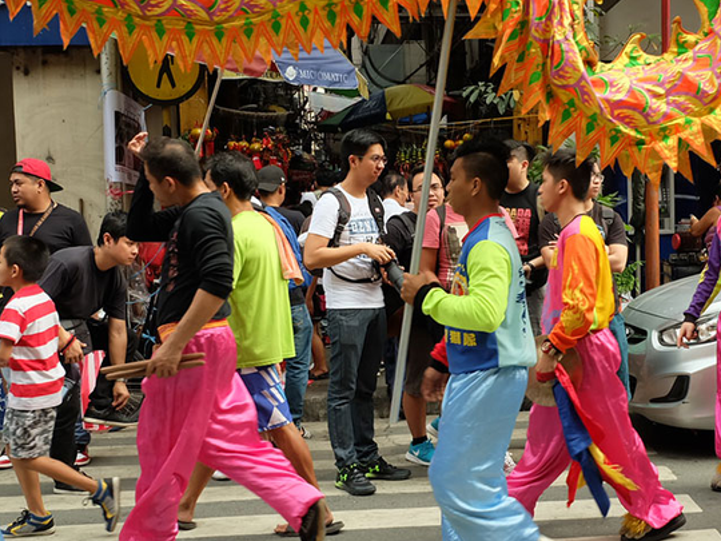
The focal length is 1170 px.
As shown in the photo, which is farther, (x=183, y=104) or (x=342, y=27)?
(x=183, y=104)

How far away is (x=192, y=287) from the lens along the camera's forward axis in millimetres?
5183

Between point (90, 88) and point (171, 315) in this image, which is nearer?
point (171, 315)

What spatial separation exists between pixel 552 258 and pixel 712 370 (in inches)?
71.4

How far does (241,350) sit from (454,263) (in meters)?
1.32

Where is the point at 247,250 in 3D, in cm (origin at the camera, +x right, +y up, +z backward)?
(-51, 9, -552)

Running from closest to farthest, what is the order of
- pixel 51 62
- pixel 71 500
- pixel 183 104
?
1. pixel 71 500
2. pixel 51 62
3. pixel 183 104

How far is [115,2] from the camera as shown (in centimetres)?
435

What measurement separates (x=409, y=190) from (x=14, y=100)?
15.6 ft

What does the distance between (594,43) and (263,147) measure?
7745 mm

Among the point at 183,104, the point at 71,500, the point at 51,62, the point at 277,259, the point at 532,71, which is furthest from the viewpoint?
the point at 183,104

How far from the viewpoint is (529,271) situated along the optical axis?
7547mm

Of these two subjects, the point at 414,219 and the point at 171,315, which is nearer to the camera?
the point at 171,315

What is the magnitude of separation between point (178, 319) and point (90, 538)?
1.55m

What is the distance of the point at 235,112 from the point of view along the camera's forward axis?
553 inches

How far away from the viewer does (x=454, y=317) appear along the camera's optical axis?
4466mm

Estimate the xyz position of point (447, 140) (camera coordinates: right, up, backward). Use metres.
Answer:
(0.97, 1.43, -12.88)

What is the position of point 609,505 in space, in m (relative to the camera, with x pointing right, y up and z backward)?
(1.24, -1.18, -5.75)

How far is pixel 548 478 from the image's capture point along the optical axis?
17.5ft

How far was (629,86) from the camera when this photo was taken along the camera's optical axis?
457 cm

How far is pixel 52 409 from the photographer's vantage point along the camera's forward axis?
20.2 ft

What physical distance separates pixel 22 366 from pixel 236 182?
1.44 metres

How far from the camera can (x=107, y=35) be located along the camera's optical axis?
4506 mm
